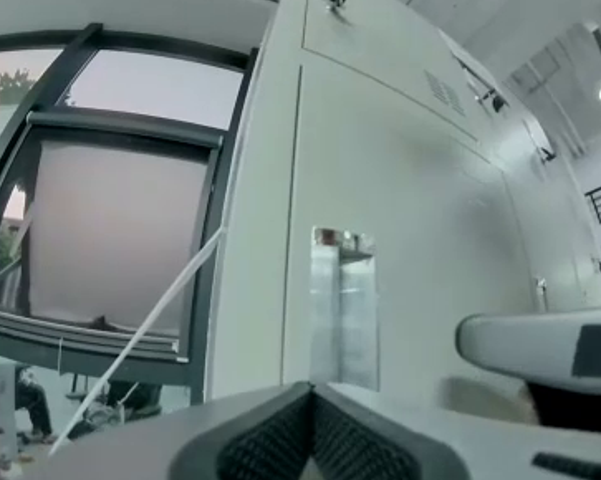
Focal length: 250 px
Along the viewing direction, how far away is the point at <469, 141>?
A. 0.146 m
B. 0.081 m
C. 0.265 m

C. 0.265 m

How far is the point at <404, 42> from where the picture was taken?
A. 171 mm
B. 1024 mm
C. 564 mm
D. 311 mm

D. 311 mm

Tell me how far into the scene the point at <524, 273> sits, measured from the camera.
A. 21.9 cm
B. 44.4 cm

A. 21.9 cm

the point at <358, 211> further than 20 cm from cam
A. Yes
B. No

B. No

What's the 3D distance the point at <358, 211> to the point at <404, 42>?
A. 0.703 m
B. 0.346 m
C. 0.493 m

B. 0.346 m

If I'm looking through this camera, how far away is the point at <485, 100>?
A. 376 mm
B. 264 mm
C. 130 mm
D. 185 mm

A. 376 mm

